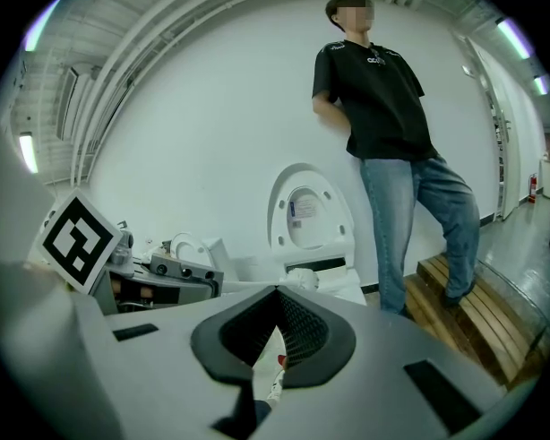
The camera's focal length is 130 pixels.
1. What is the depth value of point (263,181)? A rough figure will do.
Depth: 81cm.
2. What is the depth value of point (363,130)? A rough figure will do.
Depth: 44cm.
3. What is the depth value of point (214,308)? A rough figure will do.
Depth: 7cm.
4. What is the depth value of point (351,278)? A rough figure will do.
Depth: 58cm.
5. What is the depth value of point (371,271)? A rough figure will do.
Depth: 80cm.
